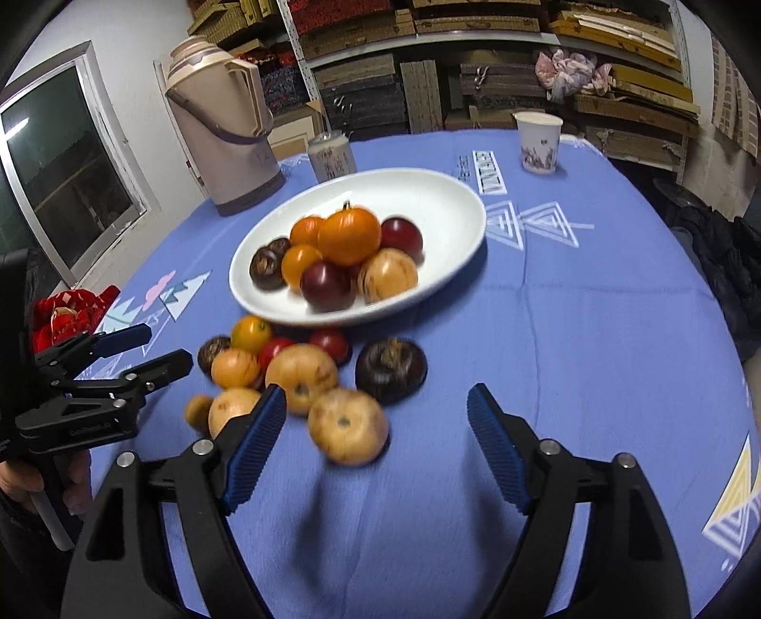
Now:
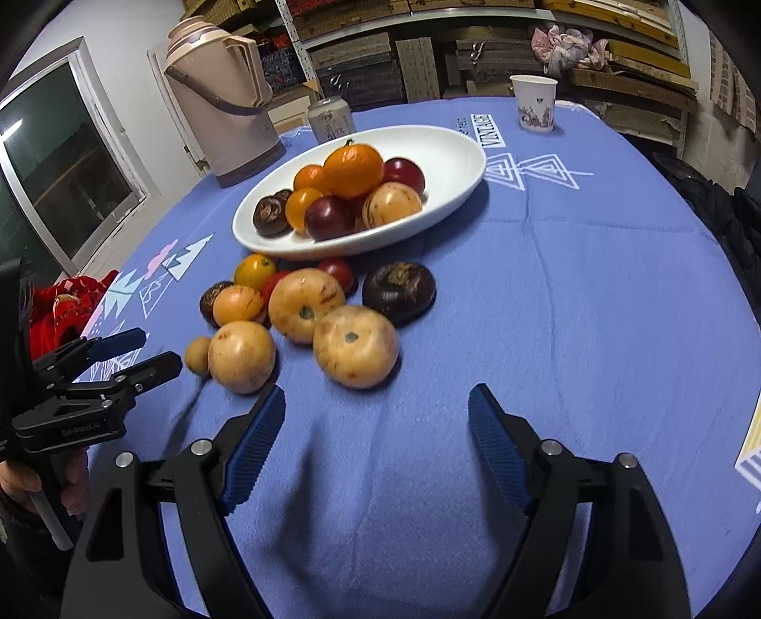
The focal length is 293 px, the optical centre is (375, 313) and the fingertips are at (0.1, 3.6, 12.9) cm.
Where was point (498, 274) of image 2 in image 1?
[490, 351]
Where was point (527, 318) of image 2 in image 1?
[514, 400]
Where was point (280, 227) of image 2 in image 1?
[276, 282]
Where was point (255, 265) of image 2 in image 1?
[251, 329]
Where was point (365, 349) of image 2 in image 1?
[356, 435]
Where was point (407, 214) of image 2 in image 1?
[402, 289]
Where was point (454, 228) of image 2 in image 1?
[449, 295]
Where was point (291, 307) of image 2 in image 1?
[287, 384]
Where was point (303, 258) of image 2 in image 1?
[298, 325]
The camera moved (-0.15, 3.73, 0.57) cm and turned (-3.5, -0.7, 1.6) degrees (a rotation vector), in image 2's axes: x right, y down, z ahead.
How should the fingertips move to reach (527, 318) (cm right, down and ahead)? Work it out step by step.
In image 1: (514, 400)
Lens distortion: too large to triangulate
Depth by eye ≈ 15.3 cm
Right of the camera ≈ 8.8 cm
Down from the camera ≈ 0.3 cm
Offset = (right, down, depth) - fingertips = (8.8, 0.3, 15.3) - (0.1, 3.6, 12.9) = (8.7, -3.3, 2.4) cm
Between the fingers? no
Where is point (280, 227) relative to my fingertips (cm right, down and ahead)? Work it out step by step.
In image 1: (276, 282)
Lens distortion: too large to triangulate
Depth by eye ≈ 25.3 cm
Right of the camera ≈ -8.8 cm
Down from the camera ≈ -7.9 cm
Offset = (right, down, depth) - fingertips = (-8.8, -7.9, 25.3) - (0.1, 3.6, 12.9) = (-8.9, -11.5, 12.4) cm
Between the fingers? no
